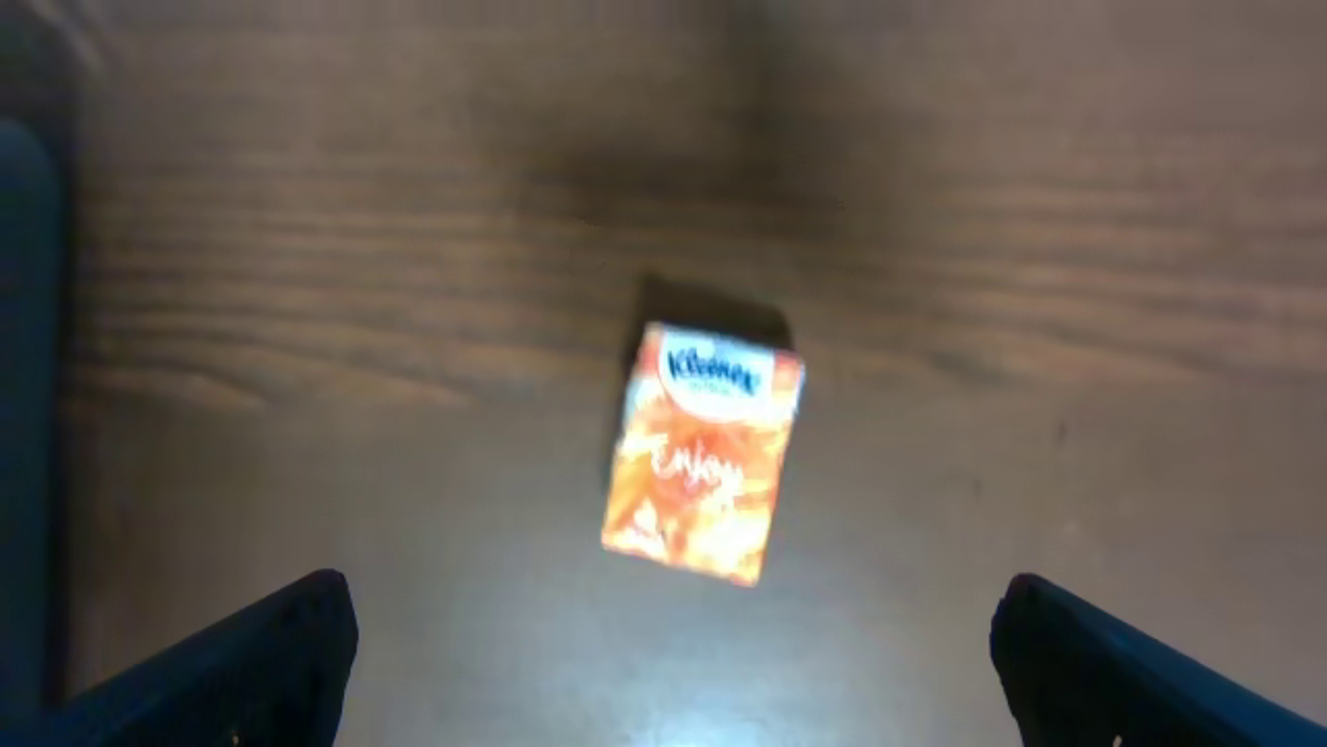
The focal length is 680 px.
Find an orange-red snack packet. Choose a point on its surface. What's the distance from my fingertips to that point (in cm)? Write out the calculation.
Where the fingertips would meet: pixel (664, 613), depth ~ 9.5 cm
Orange-red snack packet: pixel (716, 386), depth ~ 21.0 cm
Forward = object depth - fingertip depth = 21.0 - 9.5 = 11.5 cm
Right of the fingertips ~ 1.5 cm
Down from the fingertips ~ -3.0 cm
Total distance = sqrt(forward**2 + right**2 + down**2) = sqrt(11.5**2 + 1.5**2 + (-3.0)**2) = 12.0 cm
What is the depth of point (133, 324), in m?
0.25
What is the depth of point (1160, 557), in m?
0.24
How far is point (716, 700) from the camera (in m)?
0.24
